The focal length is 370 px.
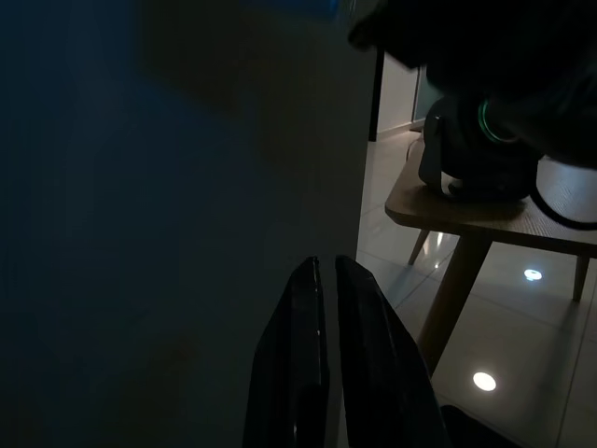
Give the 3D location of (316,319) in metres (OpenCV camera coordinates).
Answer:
(0.004, 0.020, 0.079)

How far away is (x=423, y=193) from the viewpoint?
1.921 feet

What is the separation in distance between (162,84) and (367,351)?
16.2cm

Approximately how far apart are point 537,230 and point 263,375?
0.504 meters

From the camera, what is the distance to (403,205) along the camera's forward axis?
0.551m

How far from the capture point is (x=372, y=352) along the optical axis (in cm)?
7.2

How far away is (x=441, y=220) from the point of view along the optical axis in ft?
1.682

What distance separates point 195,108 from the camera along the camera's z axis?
0.645 feet

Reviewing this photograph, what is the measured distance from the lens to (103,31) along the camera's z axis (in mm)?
153

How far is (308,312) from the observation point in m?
0.080

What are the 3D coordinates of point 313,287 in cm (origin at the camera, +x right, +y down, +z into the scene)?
(0.4, 1.5, 8.8)

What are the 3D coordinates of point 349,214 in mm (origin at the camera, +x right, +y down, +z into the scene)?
(50, -10, 368)

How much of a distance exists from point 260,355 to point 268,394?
0.43 inches

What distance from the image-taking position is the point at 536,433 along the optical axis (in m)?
0.935

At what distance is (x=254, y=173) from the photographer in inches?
9.64
